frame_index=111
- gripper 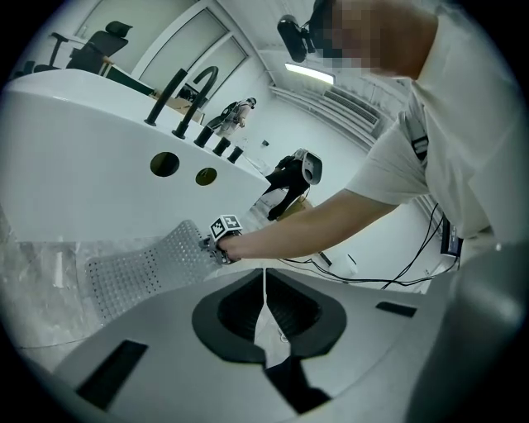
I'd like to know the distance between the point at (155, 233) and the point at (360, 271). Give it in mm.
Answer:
approximately 3595mm
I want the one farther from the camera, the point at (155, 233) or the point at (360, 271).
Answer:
the point at (360, 271)
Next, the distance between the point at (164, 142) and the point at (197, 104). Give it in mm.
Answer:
approximately 163mm
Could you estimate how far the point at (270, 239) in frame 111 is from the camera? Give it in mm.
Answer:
approximately 324mm
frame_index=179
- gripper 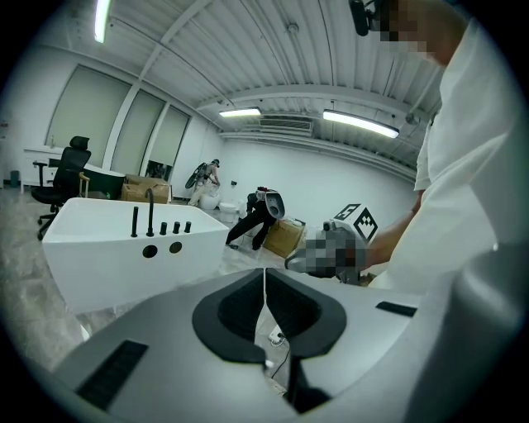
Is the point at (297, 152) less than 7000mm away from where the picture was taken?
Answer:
yes
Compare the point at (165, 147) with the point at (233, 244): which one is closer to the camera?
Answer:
the point at (233, 244)
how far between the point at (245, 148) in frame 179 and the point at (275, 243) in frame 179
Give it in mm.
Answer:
approximately 3081mm
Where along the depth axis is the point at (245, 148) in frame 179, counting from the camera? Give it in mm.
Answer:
approximately 3780mm
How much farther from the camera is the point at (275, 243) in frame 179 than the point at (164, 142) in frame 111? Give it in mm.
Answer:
2077mm
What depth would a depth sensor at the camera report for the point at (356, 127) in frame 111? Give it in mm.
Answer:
approximately 1985mm
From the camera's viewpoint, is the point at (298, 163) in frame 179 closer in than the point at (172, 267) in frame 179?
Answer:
no
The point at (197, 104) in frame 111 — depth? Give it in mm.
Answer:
approximately 305mm
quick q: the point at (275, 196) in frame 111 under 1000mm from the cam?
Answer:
no
